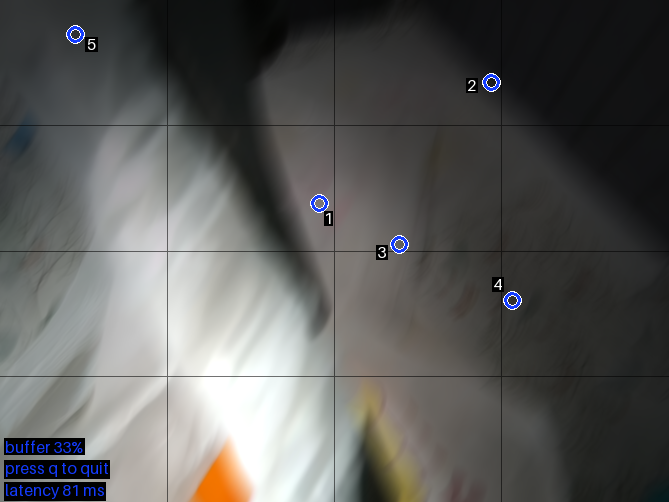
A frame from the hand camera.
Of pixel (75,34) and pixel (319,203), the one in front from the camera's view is pixel (75,34).
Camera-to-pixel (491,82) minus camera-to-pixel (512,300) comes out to 8.2in.
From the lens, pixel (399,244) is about 15.4in away.
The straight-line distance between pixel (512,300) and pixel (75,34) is 15.7in.
